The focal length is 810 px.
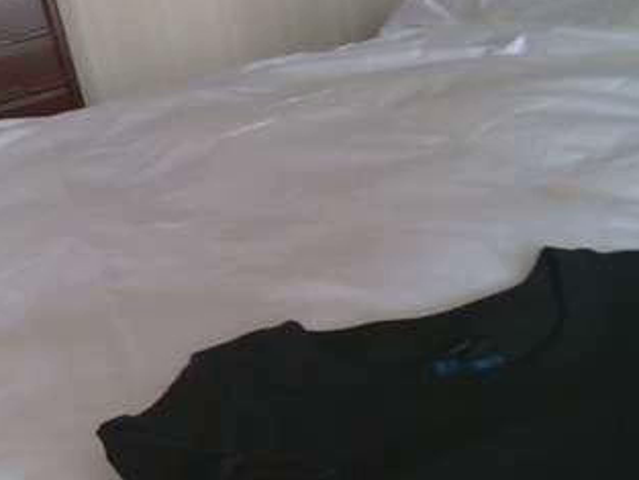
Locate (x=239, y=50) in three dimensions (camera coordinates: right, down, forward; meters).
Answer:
(-0.344, -0.793, 3.491)

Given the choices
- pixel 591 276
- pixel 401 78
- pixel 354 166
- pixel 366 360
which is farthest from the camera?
pixel 401 78

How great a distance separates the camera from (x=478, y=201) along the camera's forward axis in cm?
66.1

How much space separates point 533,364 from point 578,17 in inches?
35.57

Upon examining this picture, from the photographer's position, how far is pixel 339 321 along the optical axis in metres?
0.505

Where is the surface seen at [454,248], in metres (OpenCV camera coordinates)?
(0.091, 0.007, 0.585)

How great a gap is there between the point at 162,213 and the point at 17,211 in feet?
0.622

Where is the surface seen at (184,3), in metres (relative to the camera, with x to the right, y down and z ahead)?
(-0.554, -0.956, 3.348)

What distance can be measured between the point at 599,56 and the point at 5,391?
81.6 cm

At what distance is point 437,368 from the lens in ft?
1.478

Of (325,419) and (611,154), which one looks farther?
(611,154)

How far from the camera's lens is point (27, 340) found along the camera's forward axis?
0.535m

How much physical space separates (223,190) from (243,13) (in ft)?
9.286

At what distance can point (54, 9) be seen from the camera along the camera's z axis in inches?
107.25

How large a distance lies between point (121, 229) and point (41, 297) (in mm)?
133

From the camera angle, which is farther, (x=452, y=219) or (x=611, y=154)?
(x=611, y=154)

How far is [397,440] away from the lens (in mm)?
390

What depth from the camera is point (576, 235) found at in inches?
22.79

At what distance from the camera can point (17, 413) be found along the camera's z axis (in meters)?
0.438

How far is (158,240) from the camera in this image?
0.680 meters

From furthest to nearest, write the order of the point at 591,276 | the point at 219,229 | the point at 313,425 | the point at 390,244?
the point at 219,229
the point at 390,244
the point at 591,276
the point at 313,425

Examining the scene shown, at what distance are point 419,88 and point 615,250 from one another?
50.5cm
